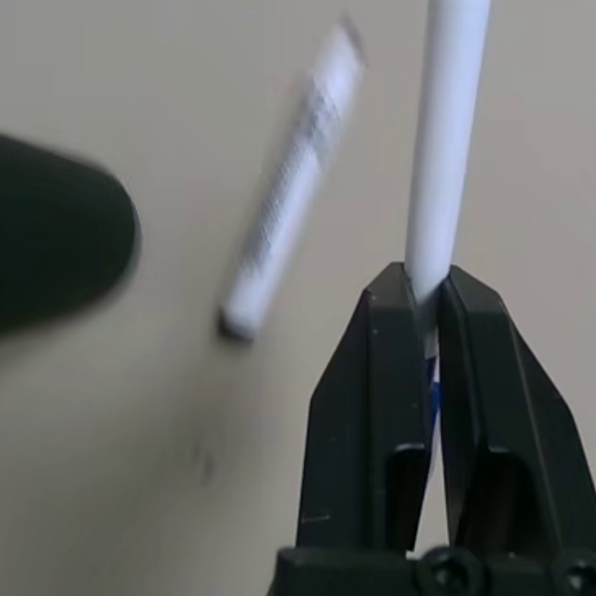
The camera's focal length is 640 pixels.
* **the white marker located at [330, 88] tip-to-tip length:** 4.8 inches
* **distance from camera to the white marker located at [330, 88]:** 8.9 inches
